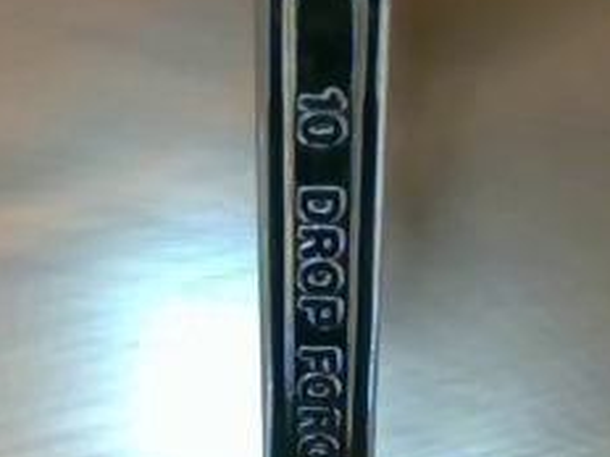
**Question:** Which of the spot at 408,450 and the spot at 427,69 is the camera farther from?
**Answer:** the spot at 408,450

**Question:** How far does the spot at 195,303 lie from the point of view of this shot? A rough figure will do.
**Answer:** approximately 0.16 meters

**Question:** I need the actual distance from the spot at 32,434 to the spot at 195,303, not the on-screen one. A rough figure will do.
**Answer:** approximately 0.05 meters

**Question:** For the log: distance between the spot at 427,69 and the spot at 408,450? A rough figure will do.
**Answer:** approximately 0.08 meters

